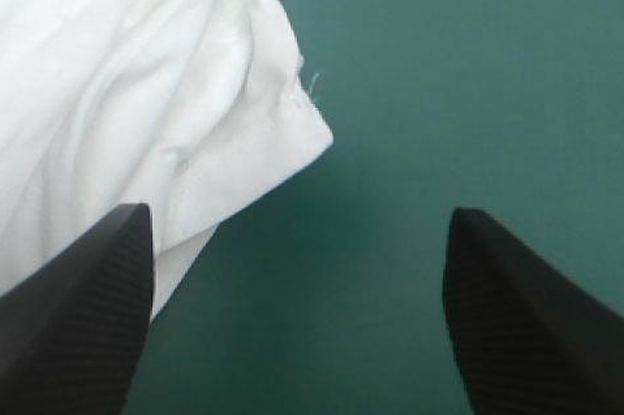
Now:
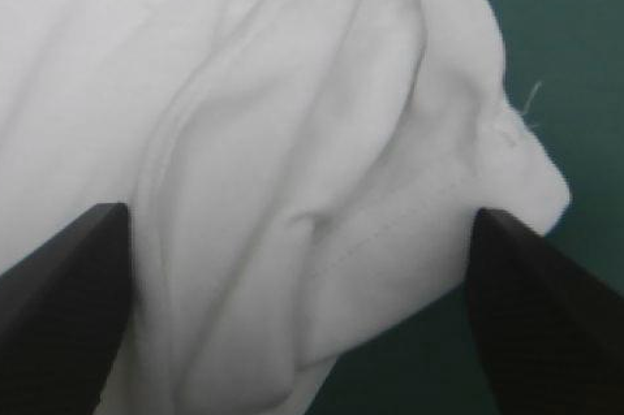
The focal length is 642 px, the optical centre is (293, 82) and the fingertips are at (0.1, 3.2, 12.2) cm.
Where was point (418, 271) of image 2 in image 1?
[241, 185]
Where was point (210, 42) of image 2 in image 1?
[108, 44]
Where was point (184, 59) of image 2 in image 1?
[88, 54]
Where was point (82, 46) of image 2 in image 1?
[8, 41]
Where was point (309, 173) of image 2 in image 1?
[175, 121]
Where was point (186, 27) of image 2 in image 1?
[89, 31]
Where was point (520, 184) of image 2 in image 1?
[302, 128]
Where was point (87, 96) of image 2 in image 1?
[11, 76]
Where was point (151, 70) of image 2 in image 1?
[62, 59]
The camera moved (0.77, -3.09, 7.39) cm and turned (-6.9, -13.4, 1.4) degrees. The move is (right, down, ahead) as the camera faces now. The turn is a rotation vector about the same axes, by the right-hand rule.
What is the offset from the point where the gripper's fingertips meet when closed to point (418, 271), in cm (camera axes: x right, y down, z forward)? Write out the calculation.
Same point in image 1: (241, 185)
Lens distortion: small
Corrected for the turn = (241, 185) rotated by (6.9, 13.4, -1.4) degrees = (394, 106)
Parallax in y = 106 - 271 = -165 px
Pixels from centre = 106 - 82 = 24 px
Depth = (focal length · move down - pixels from centre · move ahead) / parallax = (642 · (-3.09) - 24 · 7.39) / (-165) = (-1983.78 - 177.36) / (-165) = -2161.14 / (-165) = 13.1 cm
Right of the camera = (x - centre x) · depth / focal length = (418 - 293) · 13.1 / 642 = 2.6 cm
Down from the camera = (y - centre y) · depth / focal length = (271 - 82) · 13.1 / 642 = 3.9 cm
From the fingertips = (right, down, depth) - fingertips = (2.6, 3.9, 13.1) - (0.1, 3.2, 12.2) = (2.5, 0.7, 0.9) cm
Between the fingers? maybe
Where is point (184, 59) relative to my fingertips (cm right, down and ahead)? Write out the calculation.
Same point in image 1: (88, 54)
Lens distortion: small
Corrected for the turn = (88, 54) rotated by (6.9, 13.4, -1.4) degrees = (242, -18)
Parallax in y = -18 - 59 = -77 px
Pixels from centre = -18 - 82 = -100 px
Depth = (focal length · move down - pixels from centre · move ahead) / parallax = (642 · (-3.09) - (-100) · 7.39) / (-77) = (-1983.78 - (-739)) / (-77) = -1244.78 / (-77) = 16.2 cm
Right of the camera = (x - centre x) · depth / focal length = (184 - 293) · 16.2 / 642 = -2.8 cm
Down from the camera = (y - centre y) · depth / focal length = (59 - 82) · 16.2 / 642 = -0.6 cm
From the fingertips = (right, down, depth) - fingertips = (-2.8, -0.6, 16.2) - (0.1, 3.2, 12.2) = (-2.9, -3.8, 4.0) cm
Between the fingers? no
